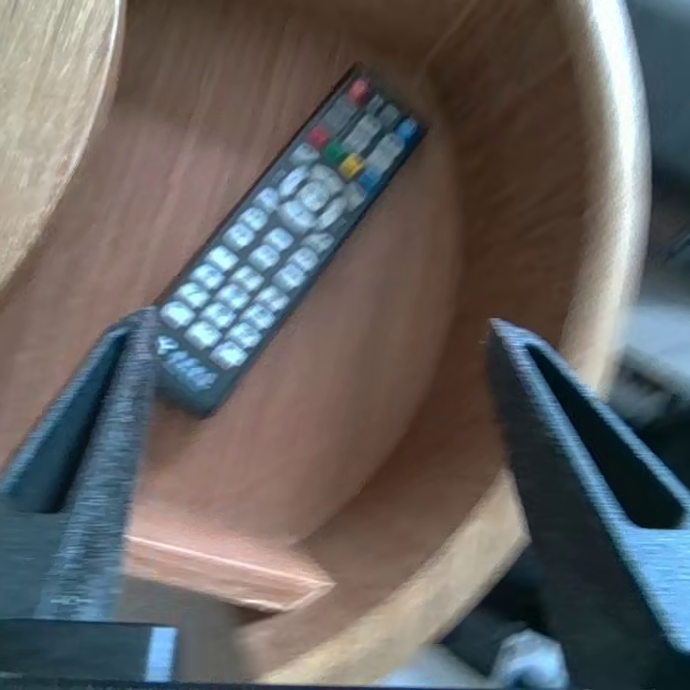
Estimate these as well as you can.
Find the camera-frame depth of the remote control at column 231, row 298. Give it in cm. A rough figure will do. Looks like 28 centimeters.
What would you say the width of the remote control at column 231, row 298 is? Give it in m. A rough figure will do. Roughly 0.05 meters.
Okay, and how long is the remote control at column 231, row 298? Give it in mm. Roughly 177 millimeters.
